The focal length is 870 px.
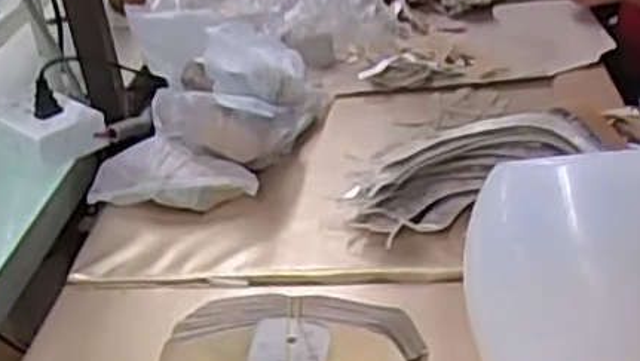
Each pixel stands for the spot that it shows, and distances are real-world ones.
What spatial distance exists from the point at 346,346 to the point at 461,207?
0.719 ft

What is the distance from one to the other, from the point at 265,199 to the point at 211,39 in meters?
0.170

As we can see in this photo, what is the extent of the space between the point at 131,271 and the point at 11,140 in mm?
211

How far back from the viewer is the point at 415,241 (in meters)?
0.752

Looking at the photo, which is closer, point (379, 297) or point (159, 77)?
point (379, 297)

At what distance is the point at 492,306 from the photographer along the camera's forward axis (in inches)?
9.40

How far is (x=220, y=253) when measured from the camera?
75.9 cm

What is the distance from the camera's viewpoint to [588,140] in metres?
0.771

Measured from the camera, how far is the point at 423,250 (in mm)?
744

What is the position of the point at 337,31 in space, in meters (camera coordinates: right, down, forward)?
(0.023, -0.180, 1.084)

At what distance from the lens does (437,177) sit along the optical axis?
779 millimetres

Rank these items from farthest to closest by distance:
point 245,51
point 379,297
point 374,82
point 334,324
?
point 374,82, point 245,51, point 379,297, point 334,324

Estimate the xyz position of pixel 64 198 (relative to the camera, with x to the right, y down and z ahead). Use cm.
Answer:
(-22.9, 1.8, 82.2)

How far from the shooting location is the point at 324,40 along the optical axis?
1075mm

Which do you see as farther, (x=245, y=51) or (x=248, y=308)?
(x=245, y=51)

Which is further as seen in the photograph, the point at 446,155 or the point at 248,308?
the point at 446,155

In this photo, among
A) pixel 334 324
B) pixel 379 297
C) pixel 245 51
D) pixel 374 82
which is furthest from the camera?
pixel 374 82

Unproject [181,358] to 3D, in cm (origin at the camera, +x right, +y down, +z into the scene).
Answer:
(-9.5, 12.4, 61.1)

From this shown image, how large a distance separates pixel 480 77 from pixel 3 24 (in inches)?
23.42

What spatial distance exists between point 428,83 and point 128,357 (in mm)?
505

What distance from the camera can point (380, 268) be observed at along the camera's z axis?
0.725m

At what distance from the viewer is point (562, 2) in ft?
3.909

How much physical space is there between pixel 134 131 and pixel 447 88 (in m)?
0.349
